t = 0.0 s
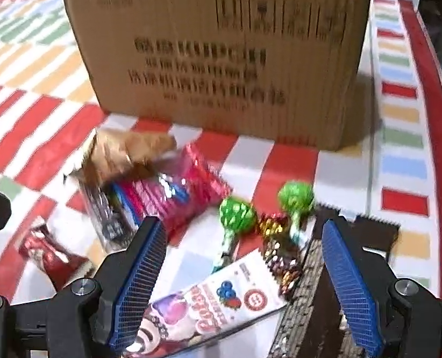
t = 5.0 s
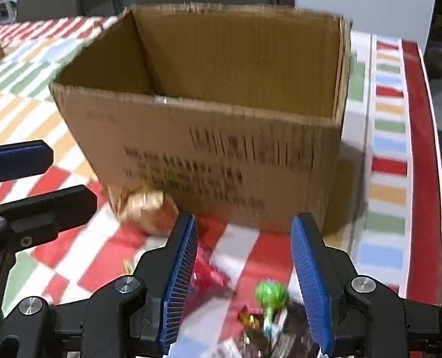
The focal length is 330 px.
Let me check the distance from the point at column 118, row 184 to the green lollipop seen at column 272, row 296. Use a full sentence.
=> Taking depth into account, the point at column 118, row 184 and the green lollipop seen at column 272, row 296 are 18.8 centimeters apart.
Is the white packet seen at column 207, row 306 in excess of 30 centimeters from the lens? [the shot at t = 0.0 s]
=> No
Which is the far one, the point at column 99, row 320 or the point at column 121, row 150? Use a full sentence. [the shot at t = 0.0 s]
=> Of the point at column 99, row 320 and the point at column 121, row 150, the one with the larger depth is the point at column 121, row 150.
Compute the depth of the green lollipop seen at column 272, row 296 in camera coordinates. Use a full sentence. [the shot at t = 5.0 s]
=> Measured from the camera, the green lollipop seen at column 272, row 296 is 24.3 centimeters away.
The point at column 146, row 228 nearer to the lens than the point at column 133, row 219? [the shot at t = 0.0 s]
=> Yes
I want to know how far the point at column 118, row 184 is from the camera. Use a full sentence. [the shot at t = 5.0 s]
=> In camera coordinates, the point at column 118, row 184 has a depth of 33.1 centimeters.
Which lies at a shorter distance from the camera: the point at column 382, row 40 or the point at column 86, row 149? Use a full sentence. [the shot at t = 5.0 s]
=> In the comparison between the point at column 382, row 40 and the point at column 86, row 149, the closer to the camera is the point at column 86, row 149.
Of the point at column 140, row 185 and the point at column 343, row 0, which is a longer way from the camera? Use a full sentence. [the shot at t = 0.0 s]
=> When the point at column 140, row 185 and the point at column 343, row 0 are compared by camera distance, the farther is the point at column 140, row 185.
